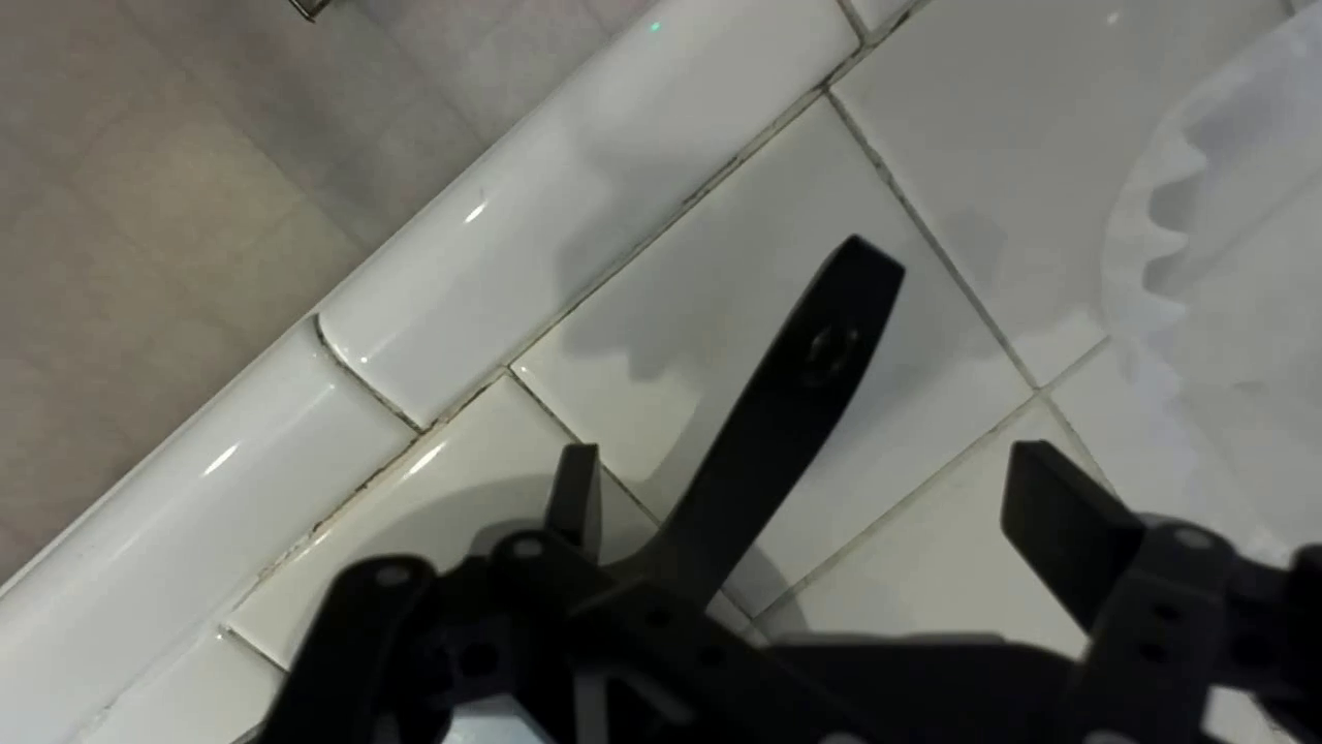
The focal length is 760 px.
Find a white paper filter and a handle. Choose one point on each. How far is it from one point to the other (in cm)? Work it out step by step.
White paper filter: at (1230, 362), depth ~ 22.9 cm
Handle: at (763, 444), depth ~ 15.8 cm
Gap across the image ~ 15.1 cm
Depth gap = 22.9 - 15.8 = 7.1 cm
Distance = sqrt(gap across the image**2 + depth gap**2) = sqrt(15.1**2 + 7.1**2) = 16.7 cm
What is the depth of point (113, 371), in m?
1.101
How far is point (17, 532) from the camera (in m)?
1.154
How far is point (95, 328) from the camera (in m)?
1.082
